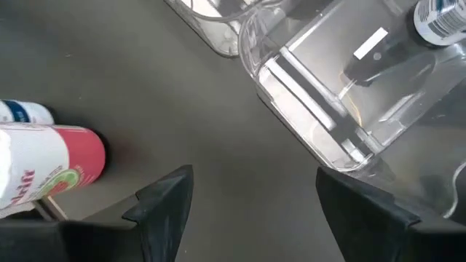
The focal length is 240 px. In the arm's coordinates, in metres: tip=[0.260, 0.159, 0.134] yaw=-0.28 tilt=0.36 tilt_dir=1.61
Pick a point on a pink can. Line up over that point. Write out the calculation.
Pink can: pixel (51, 163)
Going straight down, the gripper lands at: (260, 146)
Gap right in the picture ≈ -0.163 m
Gap up in the picture ≈ -0.009 m
Picture right, in the arm's axes = (cos(yaw), sin(yaw)) = (cos(-0.28), sin(-0.28)) = (0.961, -0.276)
Picture up, in the arm's axes = (-sin(yaw), cos(yaw)) = (0.276, 0.961)
Move = gap right × picture right + gap up × picture up = -0.163 × (0.961, -0.276) + (-0.009) × (0.276, 0.961) = (-0.159, 0.036) m
Goal = tip + move = (0.260, 0.159) + (-0.159, 0.036) = (0.101, 0.195) m
Length of the move = √((-0.159)² + 0.036²) = 0.163 m
Lined up to begin with (within 0.02 m)? 0.163 ≥ 0.02, so no
